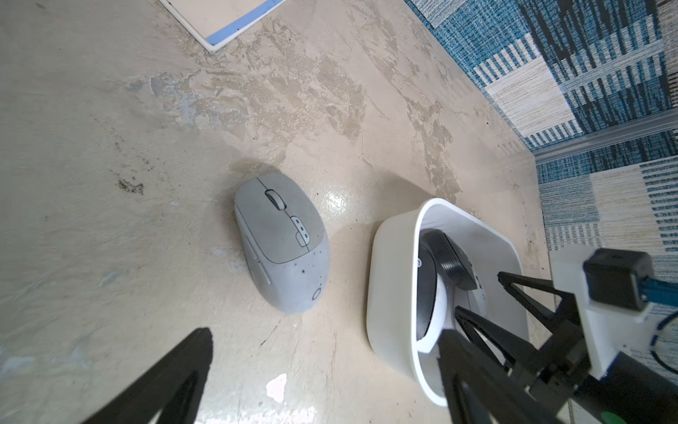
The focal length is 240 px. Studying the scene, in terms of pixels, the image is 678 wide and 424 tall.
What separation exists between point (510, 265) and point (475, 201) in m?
0.133

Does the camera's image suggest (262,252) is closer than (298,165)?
Yes

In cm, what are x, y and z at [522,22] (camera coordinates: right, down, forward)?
(36.4, -32.2, 44.3)

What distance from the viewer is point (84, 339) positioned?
125 mm

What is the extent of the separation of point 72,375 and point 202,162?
0.129 metres

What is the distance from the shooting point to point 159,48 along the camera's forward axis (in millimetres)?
169

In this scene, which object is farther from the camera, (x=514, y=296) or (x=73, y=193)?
(x=514, y=296)

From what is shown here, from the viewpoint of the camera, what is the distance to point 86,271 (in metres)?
0.130

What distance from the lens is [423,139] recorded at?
357 mm

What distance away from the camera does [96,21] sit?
5.93 inches

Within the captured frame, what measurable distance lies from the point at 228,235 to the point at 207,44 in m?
0.142

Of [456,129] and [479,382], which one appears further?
[456,129]

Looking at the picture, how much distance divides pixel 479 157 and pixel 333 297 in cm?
42.2

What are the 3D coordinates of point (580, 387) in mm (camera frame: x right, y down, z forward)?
(201, 135, 189)

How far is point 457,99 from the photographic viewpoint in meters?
0.457

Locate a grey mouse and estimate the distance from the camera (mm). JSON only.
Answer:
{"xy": [281, 242], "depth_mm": 159}

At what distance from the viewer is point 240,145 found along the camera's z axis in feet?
0.631

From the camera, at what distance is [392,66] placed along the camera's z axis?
34.3cm
